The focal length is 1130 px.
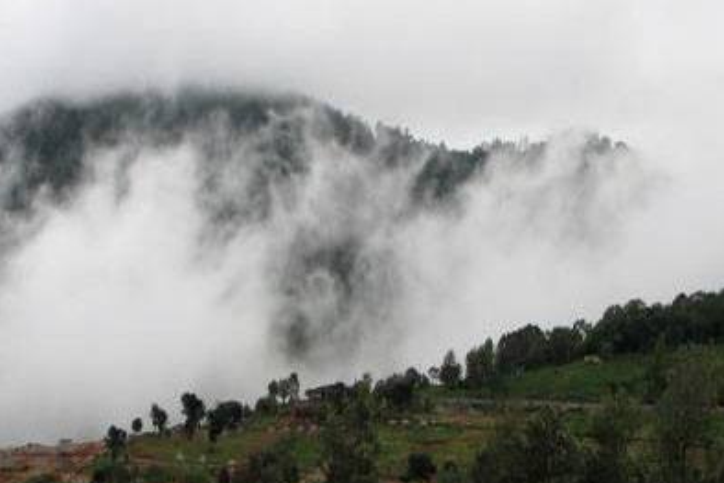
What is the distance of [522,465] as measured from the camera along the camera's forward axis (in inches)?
1799

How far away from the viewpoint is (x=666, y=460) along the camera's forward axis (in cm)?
4007

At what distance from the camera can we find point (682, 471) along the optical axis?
40.0 metres

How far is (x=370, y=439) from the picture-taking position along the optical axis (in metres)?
68.0

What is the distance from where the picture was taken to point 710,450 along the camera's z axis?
44.6 metres

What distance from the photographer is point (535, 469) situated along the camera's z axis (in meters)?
45.4

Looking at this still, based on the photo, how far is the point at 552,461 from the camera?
148ft

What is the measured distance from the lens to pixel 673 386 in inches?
1570

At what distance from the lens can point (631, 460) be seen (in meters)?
42.7
